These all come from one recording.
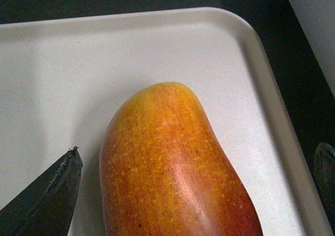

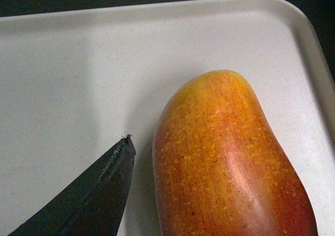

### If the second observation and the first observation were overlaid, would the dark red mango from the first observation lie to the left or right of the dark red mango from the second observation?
Left

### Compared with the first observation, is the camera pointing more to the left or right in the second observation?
Left

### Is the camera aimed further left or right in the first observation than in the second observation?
Right

